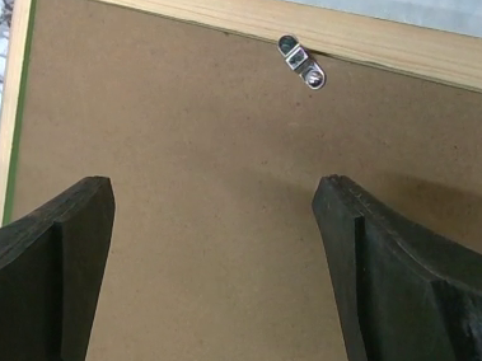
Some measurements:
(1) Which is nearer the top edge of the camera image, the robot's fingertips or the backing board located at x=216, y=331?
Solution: The robot's fingertips.
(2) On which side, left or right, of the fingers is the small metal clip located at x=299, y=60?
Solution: Right.
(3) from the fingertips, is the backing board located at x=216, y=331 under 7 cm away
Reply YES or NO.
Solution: NO.
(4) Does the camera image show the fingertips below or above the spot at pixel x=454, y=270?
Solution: Above.
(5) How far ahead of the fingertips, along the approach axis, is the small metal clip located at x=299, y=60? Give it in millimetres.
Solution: About 55 mm.
